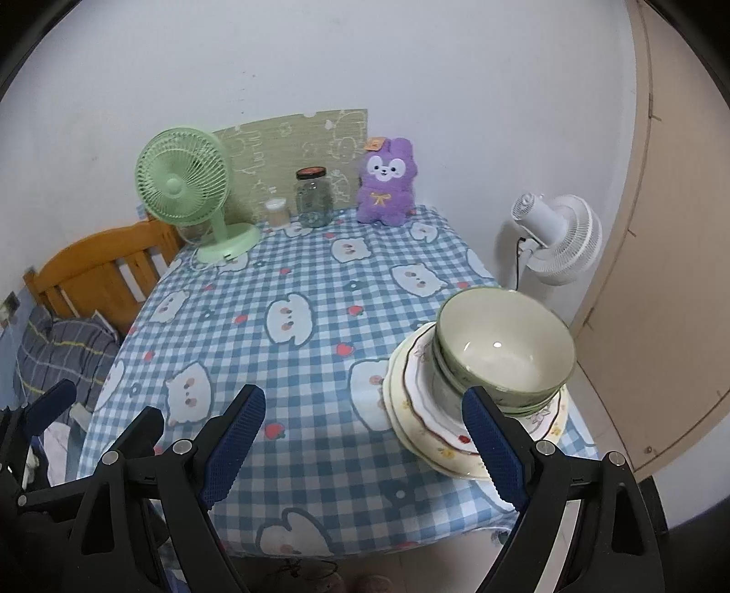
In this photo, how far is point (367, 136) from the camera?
603 millimetres

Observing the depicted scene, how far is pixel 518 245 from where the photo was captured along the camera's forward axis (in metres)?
0.698

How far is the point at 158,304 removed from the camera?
0.470m

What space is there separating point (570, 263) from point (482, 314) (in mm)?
556

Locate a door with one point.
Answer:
(661, 273)

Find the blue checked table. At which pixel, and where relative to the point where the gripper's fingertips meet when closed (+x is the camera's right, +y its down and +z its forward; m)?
(310, 283), offset (-0.094, -0.088, 0.360)

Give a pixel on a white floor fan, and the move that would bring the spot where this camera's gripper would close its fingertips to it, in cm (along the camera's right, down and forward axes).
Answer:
(556, 237), offset (53.6, -24.5, 49.7)

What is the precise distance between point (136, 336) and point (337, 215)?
1.825ft

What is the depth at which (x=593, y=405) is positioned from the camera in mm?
955

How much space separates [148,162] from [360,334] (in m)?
0.508

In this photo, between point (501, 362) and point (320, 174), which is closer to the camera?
point (501, 362)

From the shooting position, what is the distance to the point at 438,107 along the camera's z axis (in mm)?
563

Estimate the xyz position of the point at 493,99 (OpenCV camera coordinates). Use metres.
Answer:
(0.358, -0.586, 0.541)

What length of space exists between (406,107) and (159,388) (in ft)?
2.569

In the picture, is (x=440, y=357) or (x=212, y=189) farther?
(x=212, y=189)

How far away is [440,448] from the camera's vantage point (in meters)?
0.225

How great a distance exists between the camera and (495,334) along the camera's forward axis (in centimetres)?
25.0

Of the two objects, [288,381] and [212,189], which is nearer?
[288,381]

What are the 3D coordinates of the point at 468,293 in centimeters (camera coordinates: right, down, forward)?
(9.8, -1.8, 24.7)

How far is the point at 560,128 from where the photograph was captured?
58.8cm
